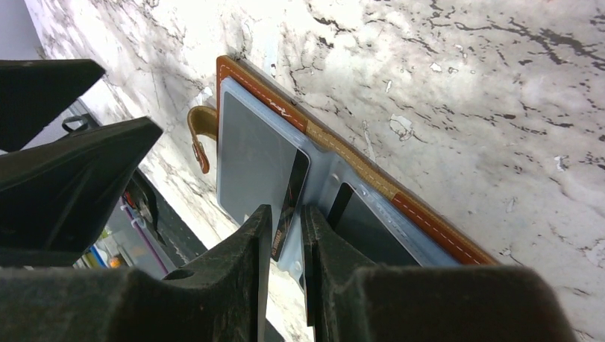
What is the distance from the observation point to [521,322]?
0.030 meters

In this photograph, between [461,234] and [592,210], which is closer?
[592,210]

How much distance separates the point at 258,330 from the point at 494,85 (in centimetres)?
9.3

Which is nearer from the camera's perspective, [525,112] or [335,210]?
[525,112]

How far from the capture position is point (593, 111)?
6.8cm

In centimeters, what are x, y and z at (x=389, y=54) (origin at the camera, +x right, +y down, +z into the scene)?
(2.6, -3.5, 9.6)

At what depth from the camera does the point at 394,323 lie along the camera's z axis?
0.100 ft

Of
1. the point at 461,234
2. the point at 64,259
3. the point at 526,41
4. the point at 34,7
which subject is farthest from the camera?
the point at 34,7

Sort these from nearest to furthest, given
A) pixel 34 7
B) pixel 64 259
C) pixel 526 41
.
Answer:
pixel 526 41, pixel 64 259, pixel 34 7

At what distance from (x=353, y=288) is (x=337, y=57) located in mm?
90

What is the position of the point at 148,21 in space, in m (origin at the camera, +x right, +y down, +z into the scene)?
(-0.096, -0.093, 0.200)

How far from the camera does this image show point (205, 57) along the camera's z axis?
0.170 metres

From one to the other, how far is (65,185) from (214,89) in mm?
86

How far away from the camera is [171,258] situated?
41.2 cm

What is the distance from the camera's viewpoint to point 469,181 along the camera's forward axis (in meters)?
0.094

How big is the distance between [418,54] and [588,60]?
37 millimetres

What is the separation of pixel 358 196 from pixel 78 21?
337 millimetres

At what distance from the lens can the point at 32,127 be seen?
19.5 cm

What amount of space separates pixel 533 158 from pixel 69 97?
24.0 centimetres

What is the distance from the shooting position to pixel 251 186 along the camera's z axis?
168mm

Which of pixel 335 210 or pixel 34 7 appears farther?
pixel 34 7

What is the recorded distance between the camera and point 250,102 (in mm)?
141

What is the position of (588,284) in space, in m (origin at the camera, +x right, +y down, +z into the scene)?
(0.074, 0.029, 0.082)
